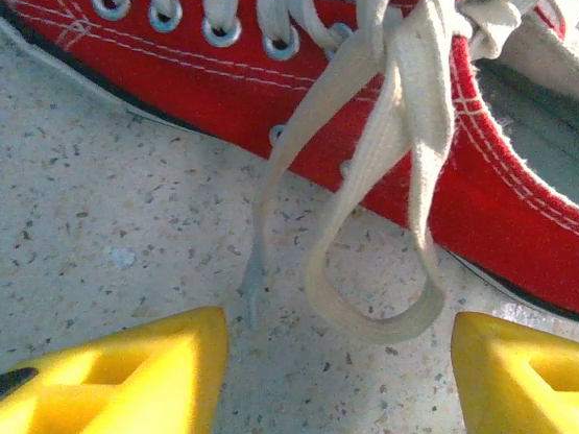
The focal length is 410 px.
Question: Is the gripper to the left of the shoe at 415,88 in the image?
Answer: yes

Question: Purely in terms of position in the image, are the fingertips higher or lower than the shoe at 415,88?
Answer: lower

